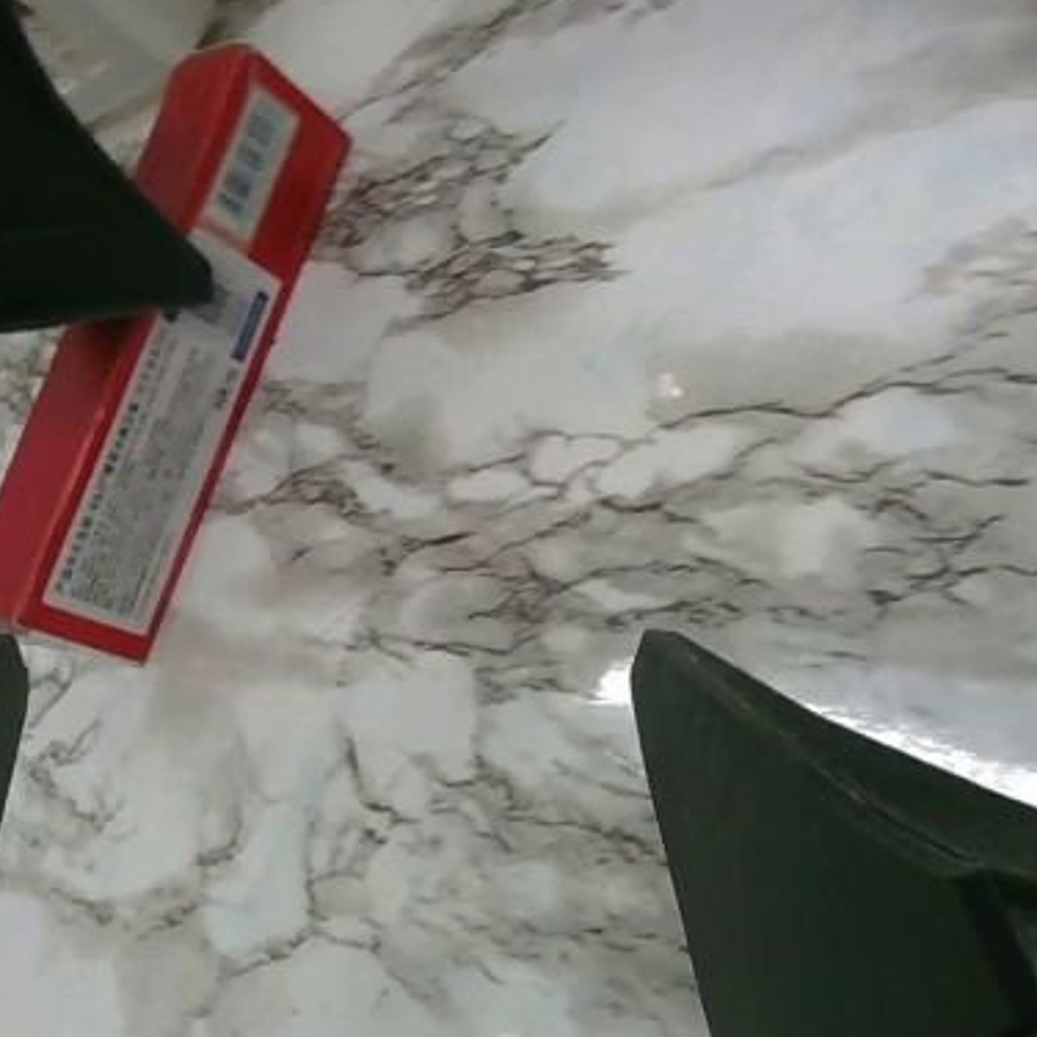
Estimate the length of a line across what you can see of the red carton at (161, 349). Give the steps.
Real size ≈ 18.6 cm
Edge pixels: (48, 636), (274, 67)
Size in the image = √((274 - 48)² + (636 - 67)²) = 612 px
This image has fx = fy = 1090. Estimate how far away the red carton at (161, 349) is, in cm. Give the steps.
Distance = focal length · real size / size in the image = 1090 · 18.6 / 612 = 33.1 cm
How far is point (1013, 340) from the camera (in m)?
0.198
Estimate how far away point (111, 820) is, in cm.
32.0
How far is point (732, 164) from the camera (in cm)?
25.3
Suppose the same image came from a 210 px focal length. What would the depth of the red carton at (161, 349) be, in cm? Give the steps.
Distance = focal length · real size / size in the image = 210 · 18.6 / 612 = 6.4 cm
